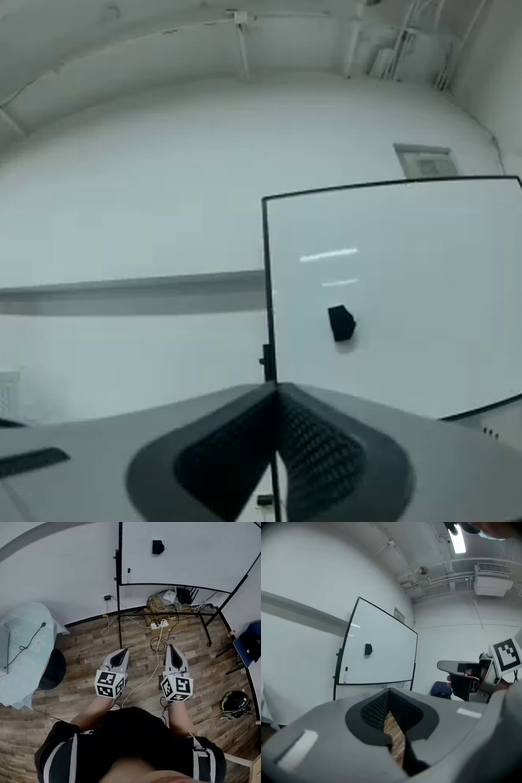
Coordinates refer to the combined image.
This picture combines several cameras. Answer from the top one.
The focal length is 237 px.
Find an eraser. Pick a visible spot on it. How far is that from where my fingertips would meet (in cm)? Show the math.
Where the fingertips would meet: at (265, 373), depth ≈ 10.7 cm
Eraser: at (343, 321), depth ≈ 72.0 cm
Forward = object depth - fingertip depth = 72.0 - 10.7 = 61.3 cm
Right of the fingertips ≈ 20.6 cm
Down from the fingertips ≈ 13.2 cm
Total distance = sqrt(forward^2 + right^2 + down^2) = sqrt(61.3^2 + 20.6^2 + 13.2^2) = 66.0 cm
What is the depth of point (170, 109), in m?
1.461
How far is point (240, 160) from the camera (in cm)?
124.5
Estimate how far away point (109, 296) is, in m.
1.124
